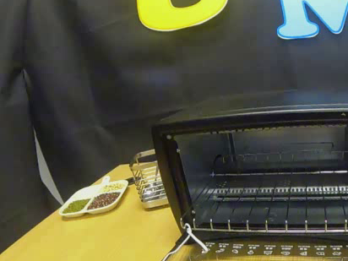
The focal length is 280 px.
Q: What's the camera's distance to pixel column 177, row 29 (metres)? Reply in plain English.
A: The depth of pixel column 177, row 29 is 0.800 m.
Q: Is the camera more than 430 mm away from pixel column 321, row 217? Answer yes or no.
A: no
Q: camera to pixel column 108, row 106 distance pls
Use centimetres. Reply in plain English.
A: Relative to the camera, pixel column 108, row 106 sits at a depth of 93.6 cm.
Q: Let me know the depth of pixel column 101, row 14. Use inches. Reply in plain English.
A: The camera sees pixel column 101, row 14 at a depth of 35.0 in.
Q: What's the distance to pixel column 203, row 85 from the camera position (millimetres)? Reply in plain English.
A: Pixel column 203, row 85 has a depth from the camera of 805 mm.
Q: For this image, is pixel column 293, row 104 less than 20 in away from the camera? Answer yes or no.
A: yes
